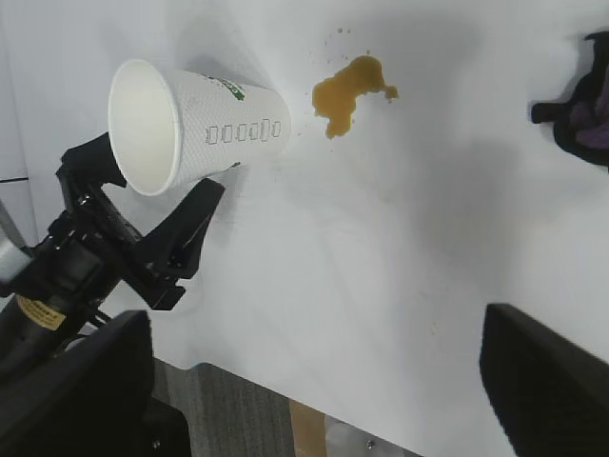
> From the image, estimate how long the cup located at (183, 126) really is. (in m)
about 0.116 m
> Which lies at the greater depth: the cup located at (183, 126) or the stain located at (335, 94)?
the stain
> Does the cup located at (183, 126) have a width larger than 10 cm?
no
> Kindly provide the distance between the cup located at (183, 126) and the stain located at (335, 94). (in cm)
about 11.8 cm
